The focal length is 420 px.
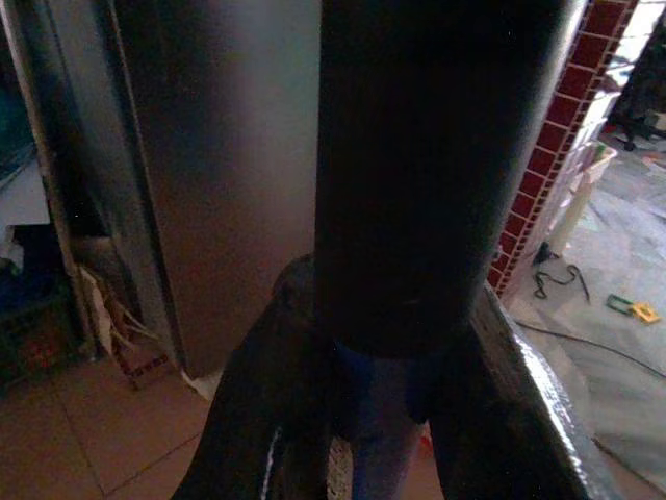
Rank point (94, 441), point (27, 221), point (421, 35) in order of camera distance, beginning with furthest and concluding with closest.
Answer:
point (94, 441)
point (27, 221)
point (421, 35)

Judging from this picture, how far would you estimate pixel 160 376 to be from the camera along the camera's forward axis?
966mm

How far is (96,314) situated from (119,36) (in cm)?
62.5

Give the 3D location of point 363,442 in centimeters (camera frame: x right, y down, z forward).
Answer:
(0.5, 3.7, 7.9)

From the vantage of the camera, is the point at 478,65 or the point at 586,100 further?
the point at 586,100

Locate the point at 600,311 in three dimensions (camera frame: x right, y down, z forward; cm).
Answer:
(82.0, 21.0, 131.1)

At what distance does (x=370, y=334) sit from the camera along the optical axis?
2.47 inches

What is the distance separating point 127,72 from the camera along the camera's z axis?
1.690 ft

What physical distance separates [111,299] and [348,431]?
938 millimetres

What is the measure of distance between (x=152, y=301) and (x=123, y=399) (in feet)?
0.897

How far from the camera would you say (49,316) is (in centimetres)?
84.5

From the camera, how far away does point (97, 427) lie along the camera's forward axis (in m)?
0.872

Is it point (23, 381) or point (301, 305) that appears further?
point (23, 381)

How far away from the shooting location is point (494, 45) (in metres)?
0.062

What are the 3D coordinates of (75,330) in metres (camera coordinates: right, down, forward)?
(-0.569, 0.190, 0.929)

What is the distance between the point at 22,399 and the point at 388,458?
3.609ft

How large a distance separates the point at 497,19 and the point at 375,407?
0.063 meters

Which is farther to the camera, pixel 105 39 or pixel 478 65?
pixel 105 39

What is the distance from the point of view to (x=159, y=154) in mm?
594

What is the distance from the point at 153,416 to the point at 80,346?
23.0 cm

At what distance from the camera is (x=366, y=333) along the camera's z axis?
6.3cm

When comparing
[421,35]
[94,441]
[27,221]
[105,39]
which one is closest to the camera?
[421,35]

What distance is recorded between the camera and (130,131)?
1.841 ft
